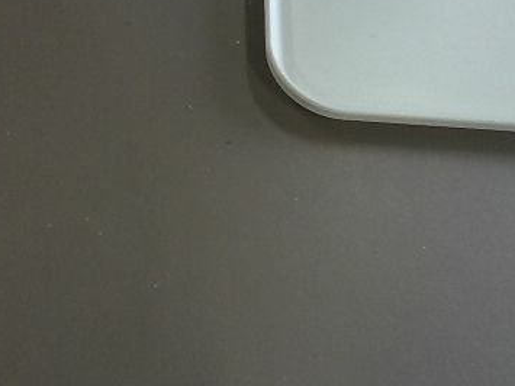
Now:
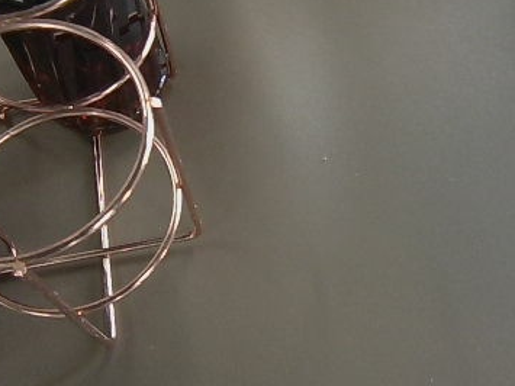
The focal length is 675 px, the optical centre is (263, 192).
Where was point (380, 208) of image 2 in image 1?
out of view
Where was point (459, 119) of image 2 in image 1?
out of view
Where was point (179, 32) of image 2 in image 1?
out of view
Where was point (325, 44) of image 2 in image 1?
out of view
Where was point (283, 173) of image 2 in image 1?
out of view
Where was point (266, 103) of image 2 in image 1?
out of view
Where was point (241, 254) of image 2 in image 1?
out of view
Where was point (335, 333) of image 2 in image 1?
out of view
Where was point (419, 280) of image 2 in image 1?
out of view
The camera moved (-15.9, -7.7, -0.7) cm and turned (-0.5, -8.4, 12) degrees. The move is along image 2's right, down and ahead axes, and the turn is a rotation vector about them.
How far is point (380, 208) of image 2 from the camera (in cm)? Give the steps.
Match in image 1: out of view, so can't triangulate
Depth ≈ 32.0 cm
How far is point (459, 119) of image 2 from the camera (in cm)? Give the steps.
Match in image 1: out of view, so can't triangulate
Depth ≈ 33.8 cm
